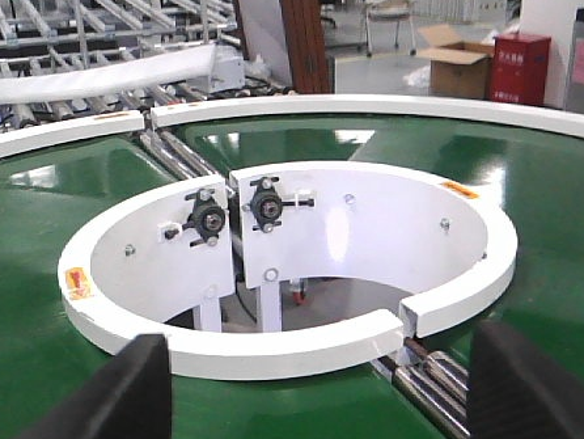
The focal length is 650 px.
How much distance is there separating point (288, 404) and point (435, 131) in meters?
0.99

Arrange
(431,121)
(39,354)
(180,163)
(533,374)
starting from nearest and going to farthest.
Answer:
(533,374) < (39,354) < (180,163) < (431,121)

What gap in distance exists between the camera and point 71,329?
795mm

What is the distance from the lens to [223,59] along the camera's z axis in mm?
2089

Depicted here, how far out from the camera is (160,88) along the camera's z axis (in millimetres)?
2026

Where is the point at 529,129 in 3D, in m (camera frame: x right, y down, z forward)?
(0.550, -0.209, 1.487)

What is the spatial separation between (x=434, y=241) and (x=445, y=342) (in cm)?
37.8

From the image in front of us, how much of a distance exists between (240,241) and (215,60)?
102.6 centimetres

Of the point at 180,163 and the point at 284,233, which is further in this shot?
the point at 180,163

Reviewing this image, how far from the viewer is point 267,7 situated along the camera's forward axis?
7.073ft

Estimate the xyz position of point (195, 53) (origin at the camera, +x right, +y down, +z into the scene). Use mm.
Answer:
(-303, -528, 2068)

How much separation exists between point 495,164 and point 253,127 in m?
0.60

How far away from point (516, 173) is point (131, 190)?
0.73 m

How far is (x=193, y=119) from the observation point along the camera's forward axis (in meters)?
1.64

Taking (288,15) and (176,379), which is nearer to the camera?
(176,379)

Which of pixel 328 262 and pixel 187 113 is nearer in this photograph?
pixel 328 262

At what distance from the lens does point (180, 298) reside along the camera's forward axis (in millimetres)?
1128

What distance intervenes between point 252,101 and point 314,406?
1.17m

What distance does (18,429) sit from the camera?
0.65 m

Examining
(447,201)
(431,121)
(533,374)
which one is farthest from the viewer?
(431,121)

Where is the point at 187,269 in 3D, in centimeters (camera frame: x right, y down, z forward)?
(-18.0, 8.7, 113.5)

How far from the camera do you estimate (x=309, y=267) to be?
124.8 cm

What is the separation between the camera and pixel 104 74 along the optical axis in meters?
2.06
